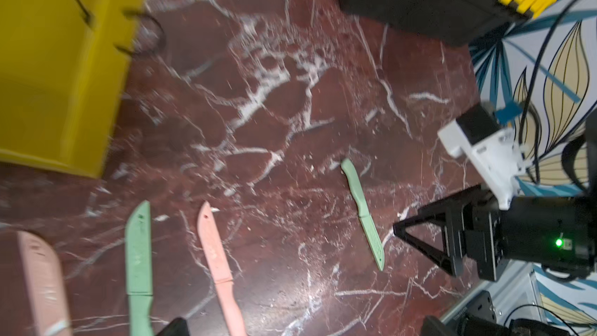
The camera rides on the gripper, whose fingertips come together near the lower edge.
To be in line with the pink knife at x=211, y=242, the fingertips should slide 10.2 cm to the left.
Measured left/right from the fingertips, the sage green knife at x=347, y=166 sits 6.6 cm to the right.
Along the gripper's pointing direction, the pink knife at x=211, y=242 lies ahead of the fingertips by 14.9 cm.
